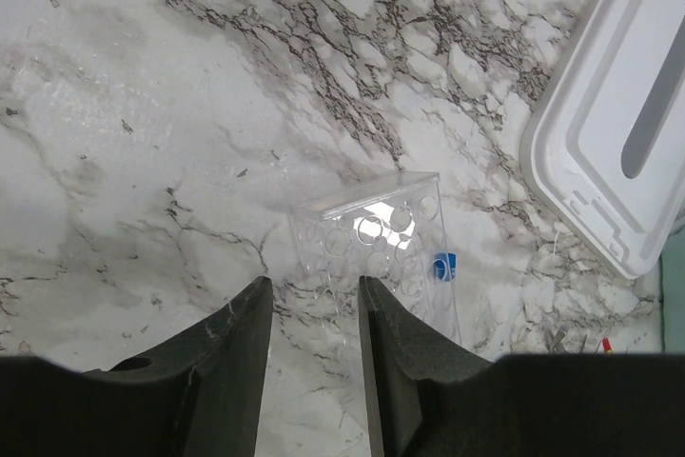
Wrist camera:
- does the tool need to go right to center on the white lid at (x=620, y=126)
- yes
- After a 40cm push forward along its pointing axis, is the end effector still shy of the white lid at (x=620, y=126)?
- no
